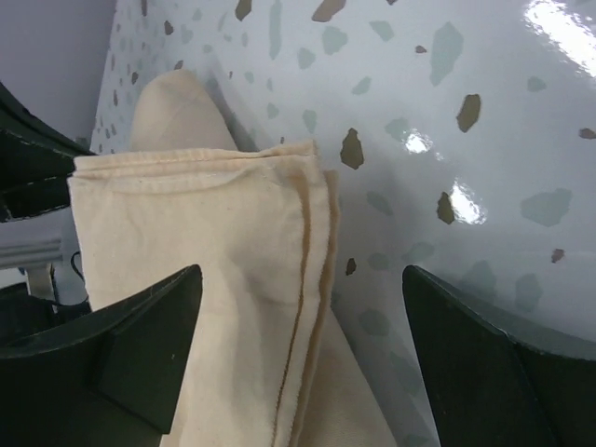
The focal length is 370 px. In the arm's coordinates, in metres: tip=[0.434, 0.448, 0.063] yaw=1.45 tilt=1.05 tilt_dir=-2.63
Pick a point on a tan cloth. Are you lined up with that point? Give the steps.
Tan cloth: at (253, 218)
Where the gripper would land if lowered vertically: (302, 273)
Error right in the picture ≈ -0.017 m
Error up in the picture ≈ 0.022 m
Picture right, in the arm's axes = (cos(yaw), sin(yaw)) = (cos(1.45), sin(1.45)) = (0.121, 0.993)
Picture up, in the arm's axes = (-sin(yaw), cos(yaw)) = (-0.993, 0.121)
Move = error right × picture right + error up × picture up = -0.017 × (0.121, 0.993) + 0.022 × (-0.993, 0.121) = (-0.024, -0.014) m
Target = tip + move = (0.434, 0.448) + (-0.024, -0.014) = (0.410, 0.434) m
Distance to move = √((-0.024)² + (-0.014)²) = 0.028 m
Lined up (within 0.02 m)? 0.028 ≥ 0.02, so no
